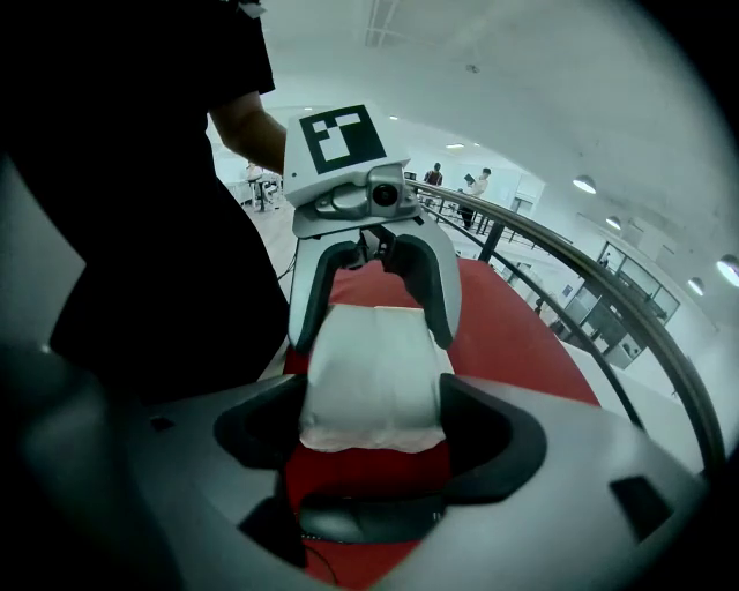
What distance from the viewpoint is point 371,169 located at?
10.7cm

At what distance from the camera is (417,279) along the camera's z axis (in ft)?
0.563

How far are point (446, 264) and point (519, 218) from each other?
3.039 feet

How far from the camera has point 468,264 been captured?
756 millimetres

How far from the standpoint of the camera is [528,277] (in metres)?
0.664

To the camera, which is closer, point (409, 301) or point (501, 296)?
point (409, 301)

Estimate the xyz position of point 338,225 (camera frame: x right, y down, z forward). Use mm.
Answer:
(-26, -50, 132)

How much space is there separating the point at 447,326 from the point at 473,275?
671 mm

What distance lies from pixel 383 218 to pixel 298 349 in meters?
0.120

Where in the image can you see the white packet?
[373,375]

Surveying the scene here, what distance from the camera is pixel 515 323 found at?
46.5 cm

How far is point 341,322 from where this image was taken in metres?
0.131

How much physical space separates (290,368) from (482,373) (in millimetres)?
390

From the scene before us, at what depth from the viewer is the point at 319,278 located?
0.417ft

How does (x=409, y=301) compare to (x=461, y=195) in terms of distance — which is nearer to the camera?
(x=409, y=301)

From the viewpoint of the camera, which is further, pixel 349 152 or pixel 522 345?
pixel 522 345

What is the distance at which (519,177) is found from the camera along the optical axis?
3891 millimetres

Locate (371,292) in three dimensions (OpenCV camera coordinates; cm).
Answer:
(-0.2, 1.2, 48.4)
